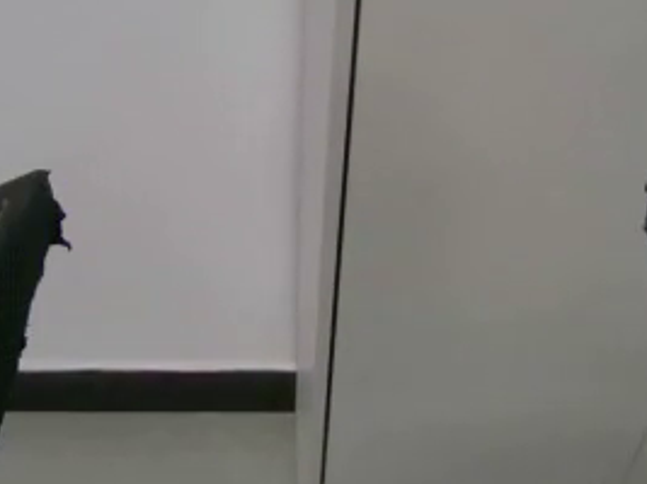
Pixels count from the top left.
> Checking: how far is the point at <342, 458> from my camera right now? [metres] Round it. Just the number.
0.57
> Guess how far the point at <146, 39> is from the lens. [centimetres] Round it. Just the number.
63
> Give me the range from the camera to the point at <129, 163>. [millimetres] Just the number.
702
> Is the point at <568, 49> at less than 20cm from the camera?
no
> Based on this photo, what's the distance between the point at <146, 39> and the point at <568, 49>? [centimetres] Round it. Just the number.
37
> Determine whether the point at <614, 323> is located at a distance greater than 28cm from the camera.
yes
